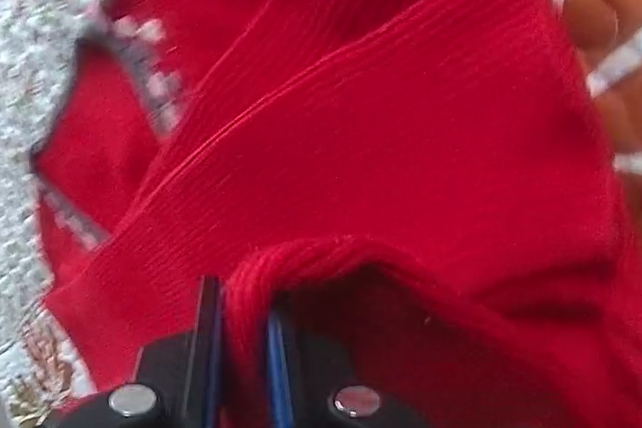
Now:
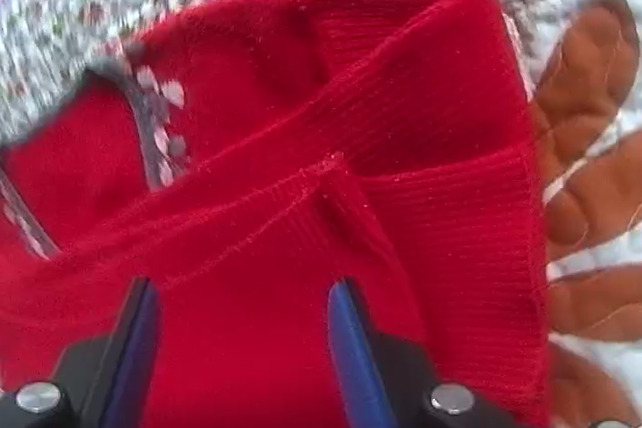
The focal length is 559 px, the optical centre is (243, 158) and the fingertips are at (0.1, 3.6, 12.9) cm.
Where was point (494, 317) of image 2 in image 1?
[540, 153]
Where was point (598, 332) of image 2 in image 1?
out of view
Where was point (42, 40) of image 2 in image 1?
[35, 35]
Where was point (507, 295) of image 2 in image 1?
[547, 120]
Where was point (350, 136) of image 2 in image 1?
[323, 2]
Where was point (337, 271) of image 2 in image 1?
[356, 153]
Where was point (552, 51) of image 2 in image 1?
out of view
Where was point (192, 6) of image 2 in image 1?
out of view
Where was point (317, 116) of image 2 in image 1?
out of view
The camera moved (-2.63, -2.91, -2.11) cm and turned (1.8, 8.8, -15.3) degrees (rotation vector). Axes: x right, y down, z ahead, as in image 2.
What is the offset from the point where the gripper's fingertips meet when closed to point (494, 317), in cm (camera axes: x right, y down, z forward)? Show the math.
In image 1: (540, 153)
Lens distortion: too large to triangulate
Depth by eye ≈ 15.6 cm
Right of the camera ≈ 7.8 cm
Down from the camera ≈ 4.9 cm
From the fingertips = (right, down, depth) − fingertips = (7.8, 4.9, 15.6) − (0.1, 3.6, 12.9) = (7.7, 1.3, 2.7) cm
Between the fingers? no
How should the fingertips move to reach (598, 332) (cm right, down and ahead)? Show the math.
In image 1: out of view, so can't triangulate
Depth by eye ≈ 13.7 cm
Right of the camera ≈ 10.7 cm
Down from the camera ≈ 5.2 cm
From the fingertips = (right, down, depth) − fingertips = (10.7, 5.2, 13.7) − (0.1, 3.6, 12.9) = (10.6, 1.6, 0.8) cm
Between the fingers? no
